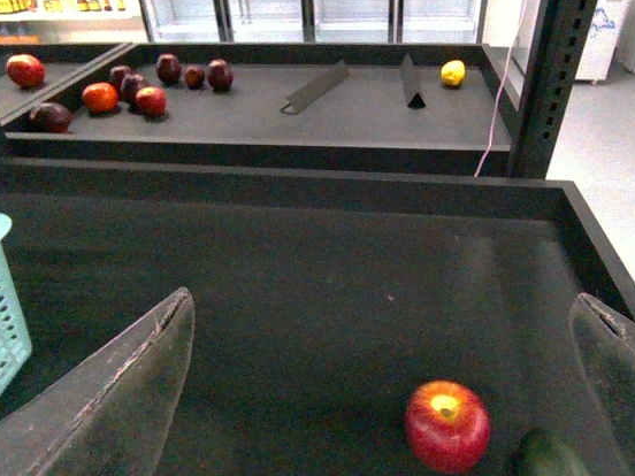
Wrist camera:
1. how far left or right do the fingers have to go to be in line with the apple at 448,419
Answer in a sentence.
With respect to the gripper tips, the lateral displacement of the apple at 448,419 is 3.5in to the right.
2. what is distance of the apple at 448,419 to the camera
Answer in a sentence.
The apple at 448,419 sits 17.1in from the camera.
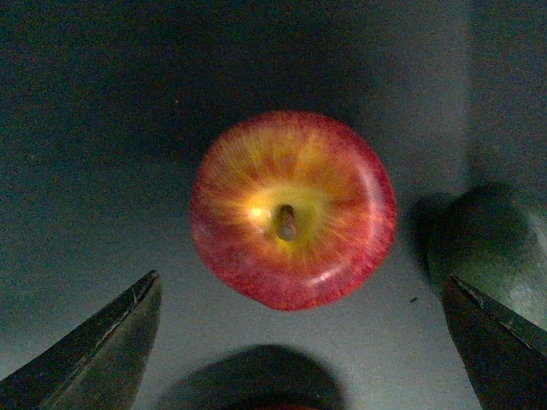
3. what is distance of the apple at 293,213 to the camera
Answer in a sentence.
The apple at 293,213 sits 4.4in from the camera.
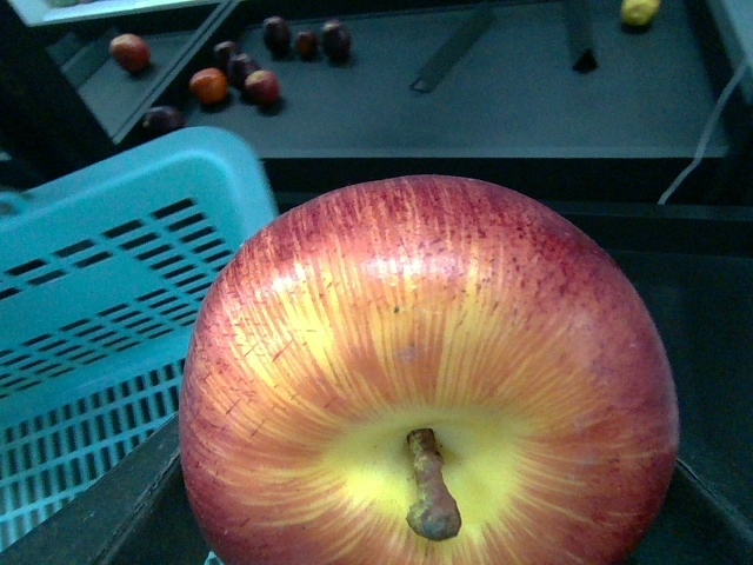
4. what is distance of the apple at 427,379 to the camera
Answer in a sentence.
The apple at 427,379 sits 2.3in from the camera.
